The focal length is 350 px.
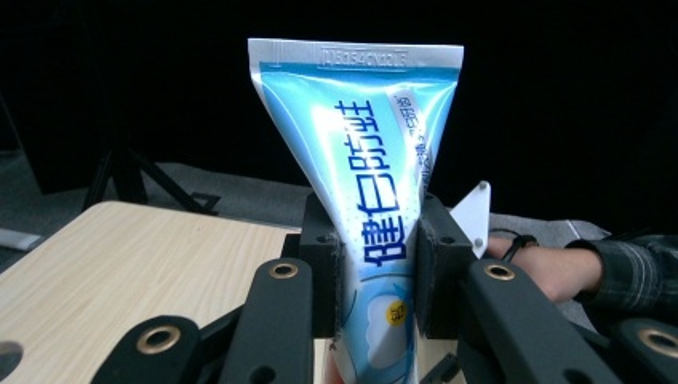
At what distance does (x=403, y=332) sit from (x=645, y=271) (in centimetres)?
38.7

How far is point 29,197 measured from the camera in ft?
4.915

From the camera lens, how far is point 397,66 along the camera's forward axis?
3.83 inches

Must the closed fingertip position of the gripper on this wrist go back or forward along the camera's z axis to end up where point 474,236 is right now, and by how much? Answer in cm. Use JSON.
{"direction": "forward", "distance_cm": 17.0}

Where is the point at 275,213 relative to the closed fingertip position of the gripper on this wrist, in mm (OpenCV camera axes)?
(-255, 82, 1267)

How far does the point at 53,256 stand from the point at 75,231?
0.162ft

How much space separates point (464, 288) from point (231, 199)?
1437mm

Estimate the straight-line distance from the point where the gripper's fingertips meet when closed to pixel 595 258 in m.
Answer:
0.344

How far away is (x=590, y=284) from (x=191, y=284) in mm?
421

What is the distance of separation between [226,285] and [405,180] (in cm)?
36.1

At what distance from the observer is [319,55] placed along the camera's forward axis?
0.308ft

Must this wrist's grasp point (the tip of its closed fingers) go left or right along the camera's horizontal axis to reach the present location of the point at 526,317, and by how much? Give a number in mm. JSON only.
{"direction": "right", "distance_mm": 21}

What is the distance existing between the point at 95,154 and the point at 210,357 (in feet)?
5.322

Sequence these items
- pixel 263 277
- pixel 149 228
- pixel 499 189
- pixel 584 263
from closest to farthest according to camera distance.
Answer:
pixel 263 277
pixel 584 263
pixel 149 228
pixel 499 189

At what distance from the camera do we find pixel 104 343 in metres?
0.327

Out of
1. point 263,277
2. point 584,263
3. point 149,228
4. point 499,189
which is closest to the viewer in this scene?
point 263,277

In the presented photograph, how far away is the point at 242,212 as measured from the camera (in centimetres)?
137.9

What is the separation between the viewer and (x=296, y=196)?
4.871 ft

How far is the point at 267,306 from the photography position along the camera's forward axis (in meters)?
0.060

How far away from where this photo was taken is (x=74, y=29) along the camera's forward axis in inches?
43.14

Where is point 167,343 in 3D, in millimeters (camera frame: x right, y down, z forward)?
(-28, 25, 56)

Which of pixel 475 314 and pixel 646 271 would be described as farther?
pixel 646 271

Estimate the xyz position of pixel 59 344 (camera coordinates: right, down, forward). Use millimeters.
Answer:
(-260, 144, 322)

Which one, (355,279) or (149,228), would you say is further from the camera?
(149,228)

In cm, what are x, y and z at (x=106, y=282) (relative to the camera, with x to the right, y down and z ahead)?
(-26.0, 10.3, 38.7)

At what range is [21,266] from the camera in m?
0.396

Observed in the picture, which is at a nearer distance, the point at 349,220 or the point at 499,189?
the point at 349,220
